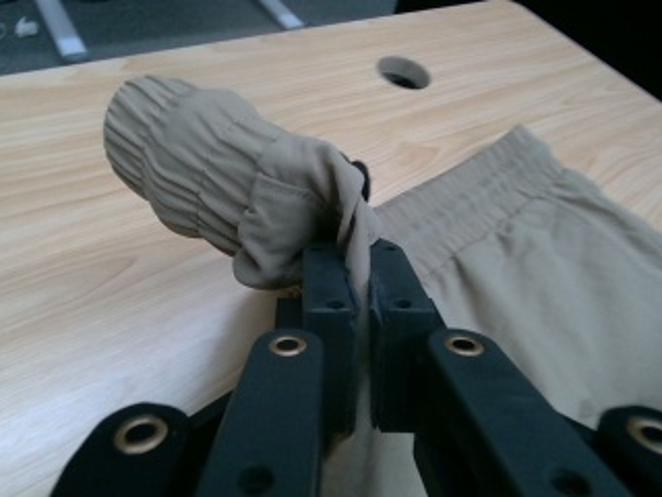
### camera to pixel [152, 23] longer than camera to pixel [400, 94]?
yes

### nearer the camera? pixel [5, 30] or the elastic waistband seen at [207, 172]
the elastic waistband seen at [207, 172]

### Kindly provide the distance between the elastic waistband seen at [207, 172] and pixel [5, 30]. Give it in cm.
167.2 cm

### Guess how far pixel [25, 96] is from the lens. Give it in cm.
28.2 cm

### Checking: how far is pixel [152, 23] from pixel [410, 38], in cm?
134.8 cm

